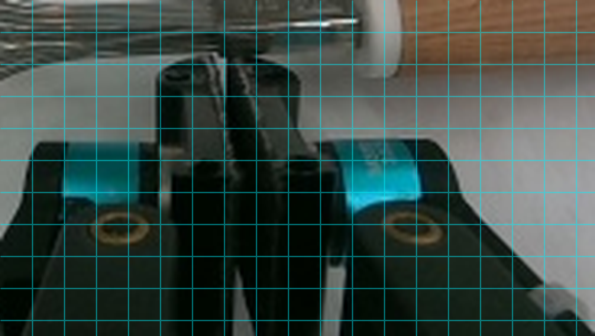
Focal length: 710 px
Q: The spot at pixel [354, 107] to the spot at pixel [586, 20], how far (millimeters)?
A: About 35 mm
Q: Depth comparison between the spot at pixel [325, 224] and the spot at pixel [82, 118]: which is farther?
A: The spot at pixel [82, 118]
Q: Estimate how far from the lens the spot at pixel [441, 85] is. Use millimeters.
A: About 120 mm
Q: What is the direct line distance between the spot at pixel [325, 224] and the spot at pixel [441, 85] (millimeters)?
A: About 51 mm
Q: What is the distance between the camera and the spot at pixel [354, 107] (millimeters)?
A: About 118 mm
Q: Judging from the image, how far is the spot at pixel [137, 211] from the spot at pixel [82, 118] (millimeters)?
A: About 35 mm
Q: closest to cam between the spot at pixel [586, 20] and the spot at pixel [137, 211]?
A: The spot at pixel [137, 211]
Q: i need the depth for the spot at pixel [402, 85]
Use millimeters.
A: About 120 mm
